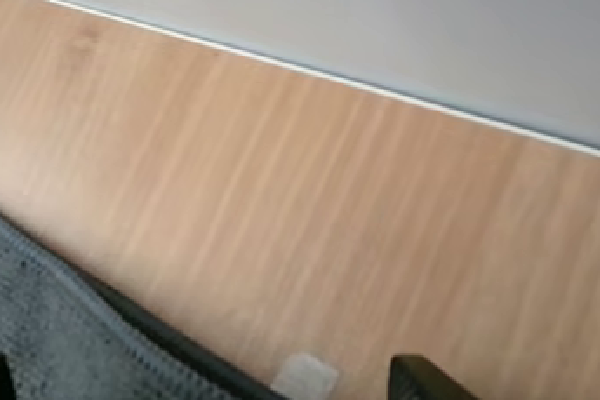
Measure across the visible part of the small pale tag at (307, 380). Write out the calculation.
Actual size ≈ 1.1 cm
Opposite edges: (282, 366), (330, 394)
Size in pixels = √((330 − 282)² + (394 − 366)²) = 56 px
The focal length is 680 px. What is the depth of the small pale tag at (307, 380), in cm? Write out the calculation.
Depth = focal length × actual size / size in pixels = 680 × 1.1 / 56 = 13.4 cm
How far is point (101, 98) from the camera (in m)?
0.177
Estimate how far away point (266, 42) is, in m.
0.160
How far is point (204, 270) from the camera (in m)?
0.146
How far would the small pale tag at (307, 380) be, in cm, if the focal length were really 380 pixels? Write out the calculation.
Depth = focal length × actual size / size in pixels = 380 × 1.1 / 56 = 7.5 cm
